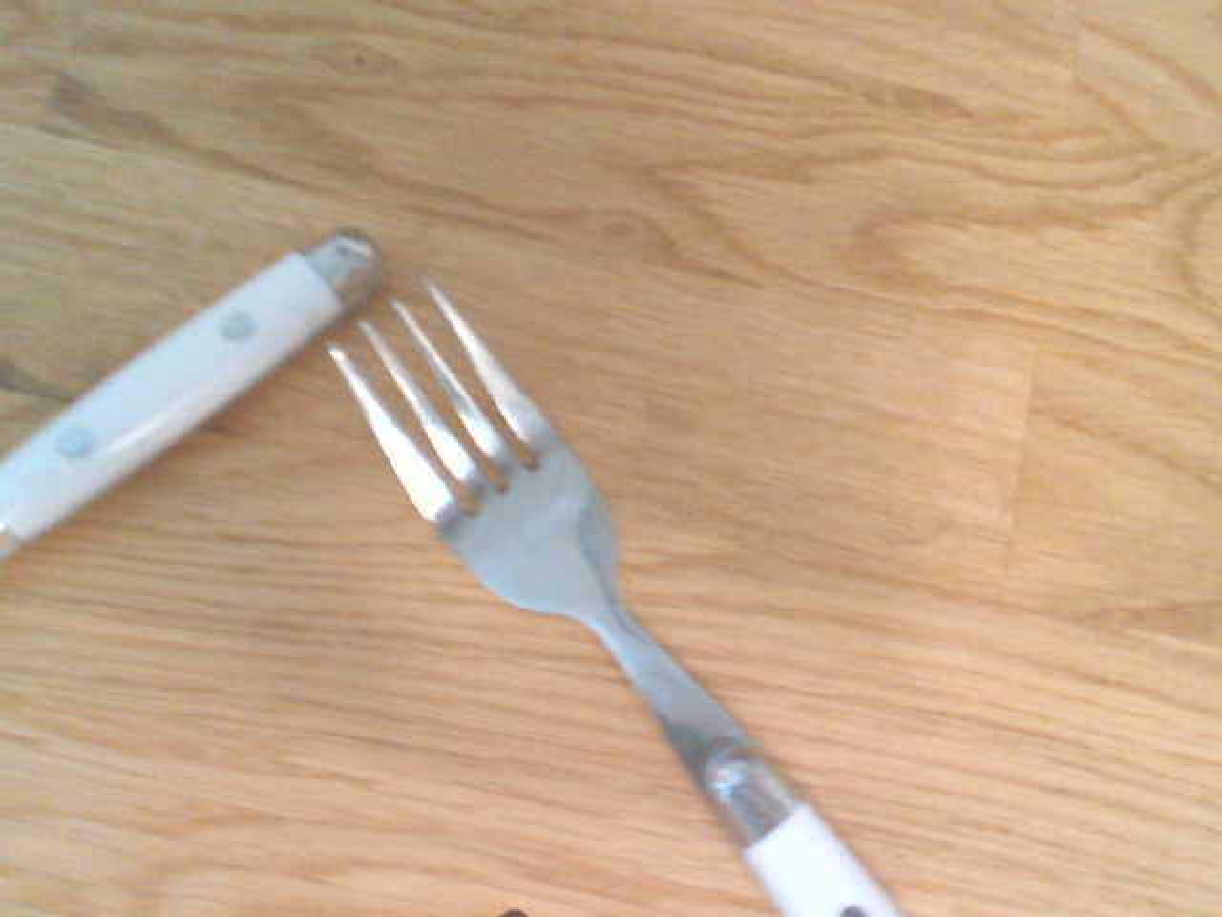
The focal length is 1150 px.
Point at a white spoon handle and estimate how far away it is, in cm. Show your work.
Position in the image: (163, 392)
Edge pixels: (148, 348), (201, 422)
Apparent span = sqrt((201 - 148)^2 + (422 - 348)^2) = 91 px
Actual span ≈ 1.5 cm
Distance = focal length * actual span / apparent span = 1150 * 1.5 / 91 = 19.0 cm
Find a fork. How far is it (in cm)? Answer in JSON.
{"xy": [556, 545], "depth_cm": 20.6}
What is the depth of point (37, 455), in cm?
18.6
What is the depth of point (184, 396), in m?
0.194
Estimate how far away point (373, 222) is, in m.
0.219
